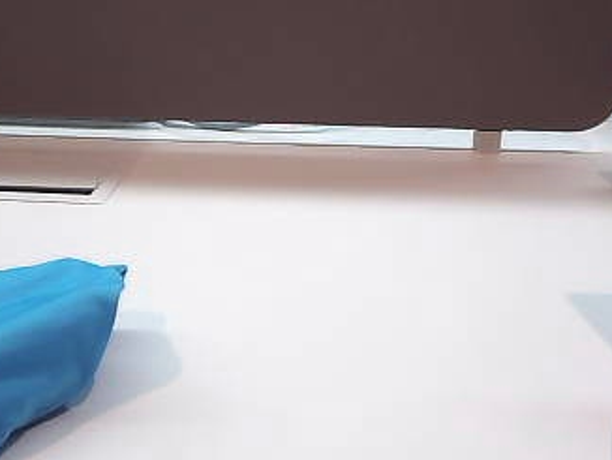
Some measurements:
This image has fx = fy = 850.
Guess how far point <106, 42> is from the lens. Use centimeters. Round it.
I'd say 71 centimeters.
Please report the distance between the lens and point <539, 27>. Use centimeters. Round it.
Roughly 69 centimeters from the viewpoint.
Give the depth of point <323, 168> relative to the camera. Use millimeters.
741 millimeters, roughly.
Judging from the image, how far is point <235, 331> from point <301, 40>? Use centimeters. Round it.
30 centimeters or so.
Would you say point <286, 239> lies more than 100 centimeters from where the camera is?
nope
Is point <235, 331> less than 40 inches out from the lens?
yep
